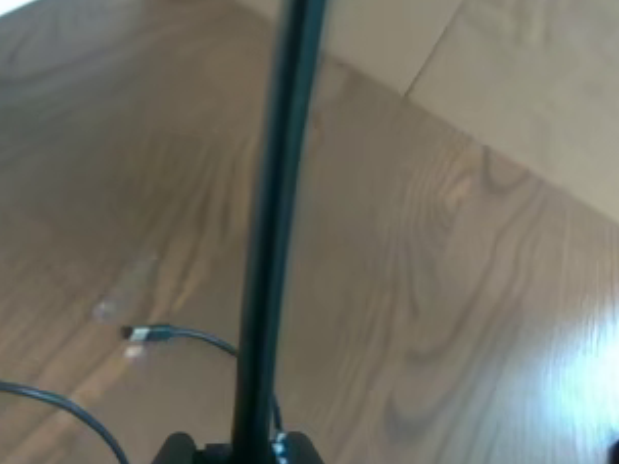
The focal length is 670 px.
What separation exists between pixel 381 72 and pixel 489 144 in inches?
6.74

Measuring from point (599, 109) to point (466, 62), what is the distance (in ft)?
0.54

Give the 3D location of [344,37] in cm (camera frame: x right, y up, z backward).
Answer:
(4.3, 25.6, -88.8)

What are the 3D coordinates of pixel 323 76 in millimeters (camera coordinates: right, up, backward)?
(16, 200, -862)

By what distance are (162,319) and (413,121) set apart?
0.49 meters

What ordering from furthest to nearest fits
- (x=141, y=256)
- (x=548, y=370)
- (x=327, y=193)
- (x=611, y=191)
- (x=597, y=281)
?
(x=611, y=191) > (x=597, y=281) > (x=327, y=193) > (x=548, y=370) > (x=141, y=256)

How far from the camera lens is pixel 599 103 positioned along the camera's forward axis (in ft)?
2.72

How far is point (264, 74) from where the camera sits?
81.0cm

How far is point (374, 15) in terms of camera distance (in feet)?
2.81

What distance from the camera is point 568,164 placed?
0.88m

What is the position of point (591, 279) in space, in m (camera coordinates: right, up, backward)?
(0.317, -0.054, -0.789)

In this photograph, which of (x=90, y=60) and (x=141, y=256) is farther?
(x=90, y=60)

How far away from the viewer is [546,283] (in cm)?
74.9

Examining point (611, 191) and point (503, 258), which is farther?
point (611, 191)

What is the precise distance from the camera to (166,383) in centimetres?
47.3

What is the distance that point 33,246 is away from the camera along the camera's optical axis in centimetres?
50.1

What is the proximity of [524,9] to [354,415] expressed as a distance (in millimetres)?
528

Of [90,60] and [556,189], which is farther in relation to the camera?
[556,189]

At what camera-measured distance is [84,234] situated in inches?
20.88

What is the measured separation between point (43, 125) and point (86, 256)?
0.16m

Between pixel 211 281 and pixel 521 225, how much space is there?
41.8 centimetres

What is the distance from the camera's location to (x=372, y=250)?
2.189 ft

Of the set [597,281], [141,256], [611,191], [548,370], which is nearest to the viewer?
[141,256]
